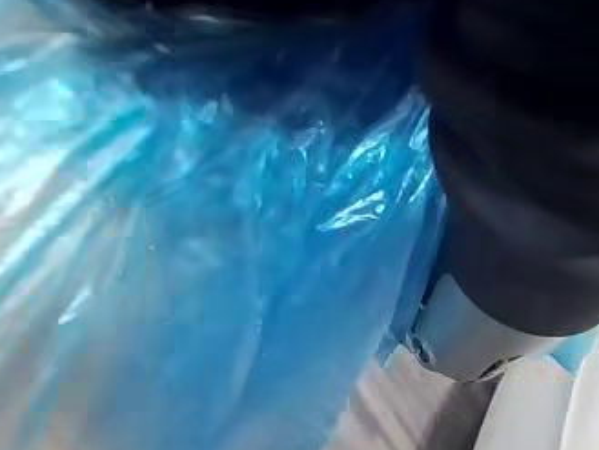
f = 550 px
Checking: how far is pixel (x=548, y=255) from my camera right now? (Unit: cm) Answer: 7.8 cm.
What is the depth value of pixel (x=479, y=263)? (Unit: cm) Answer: 9.1 cm.
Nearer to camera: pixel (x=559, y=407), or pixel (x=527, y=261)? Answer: Pixel (x=527, y=261).
